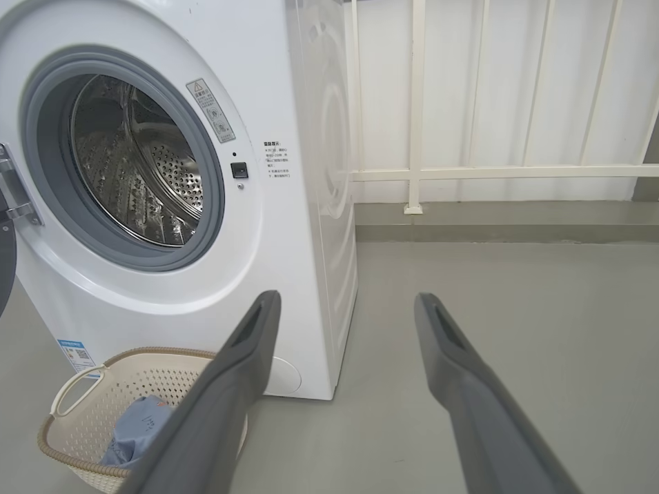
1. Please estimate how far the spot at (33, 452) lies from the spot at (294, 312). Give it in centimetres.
54.9 centimetres
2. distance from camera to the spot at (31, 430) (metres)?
0.638 metres
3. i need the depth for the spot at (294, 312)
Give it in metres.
0.528 metres
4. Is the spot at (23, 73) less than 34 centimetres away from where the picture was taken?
No
